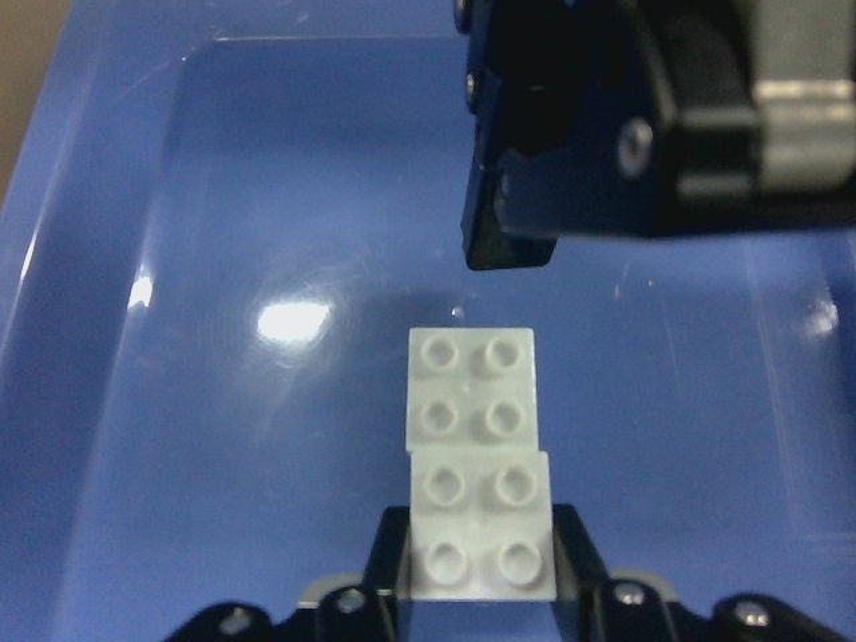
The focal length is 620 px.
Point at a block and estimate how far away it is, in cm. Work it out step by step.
Location: (471, 377)
Endpoints: (408, 389), (534, 389)
Size in the image = 534 − 408 = 126 px
Actual size ≈ 3.1 cm
Distance from the camera = focal length × actual size ÷ size in the image = 620 × 3.1 ÷ 126 = 15.3 cm
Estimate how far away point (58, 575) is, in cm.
16.1
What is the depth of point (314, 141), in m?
0.21
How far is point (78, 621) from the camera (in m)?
0.16
